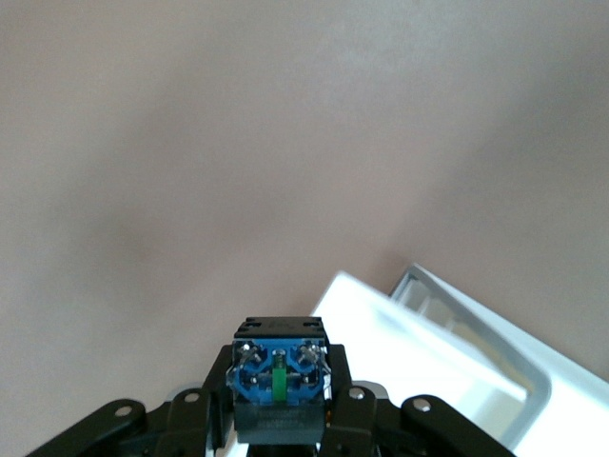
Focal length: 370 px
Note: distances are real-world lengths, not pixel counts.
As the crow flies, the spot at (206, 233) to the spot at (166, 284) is 0.09 m.
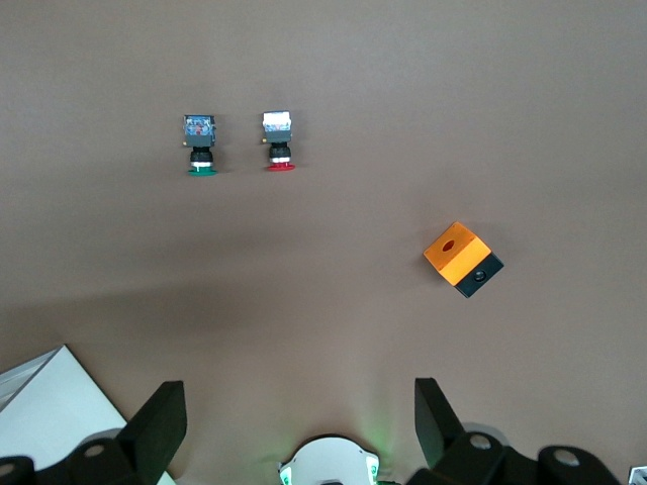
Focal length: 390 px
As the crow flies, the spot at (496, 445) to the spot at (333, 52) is 0.50 m.
